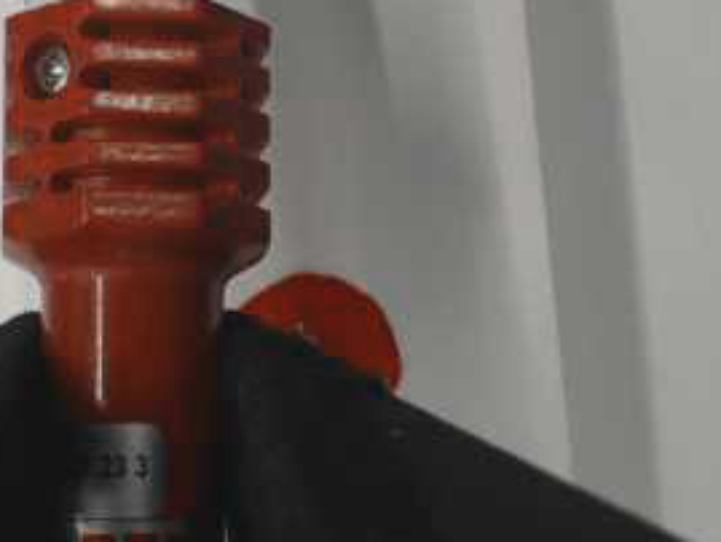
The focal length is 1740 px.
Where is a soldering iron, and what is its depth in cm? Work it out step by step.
Position in the image: (129, 162)
Edges: (6, 250), (264, 250)
Size in pixels = 264 - 6 = 258 px
True size ≈ 2.2 cm
Distance from the camera = focal length * true size / size in pixels = 1740 * 2.2 / 258 = 14.8 cm
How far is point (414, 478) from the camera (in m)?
0.100
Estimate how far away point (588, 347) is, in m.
0.205
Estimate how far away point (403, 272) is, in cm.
19.4
